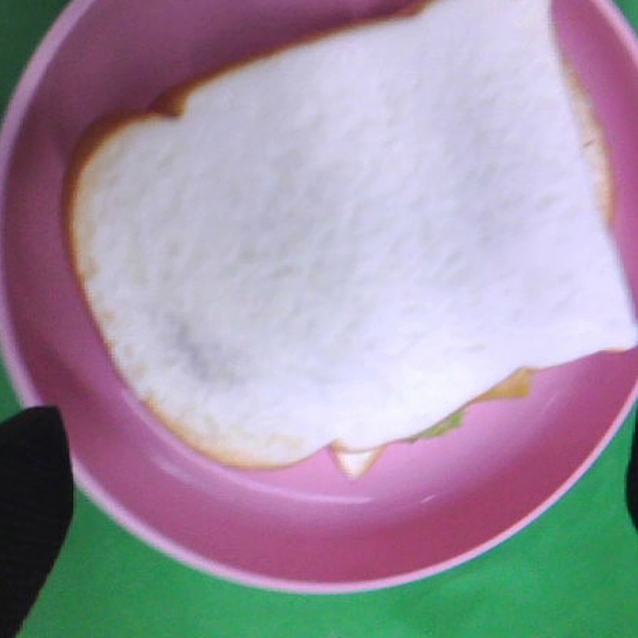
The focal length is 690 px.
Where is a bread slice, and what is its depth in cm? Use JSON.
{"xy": [360, 232], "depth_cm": 19.6}
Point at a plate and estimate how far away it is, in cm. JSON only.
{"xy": [150, 24], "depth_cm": 17.9}
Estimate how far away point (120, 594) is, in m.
0.231
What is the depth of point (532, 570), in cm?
28.9
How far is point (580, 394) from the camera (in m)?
0.253
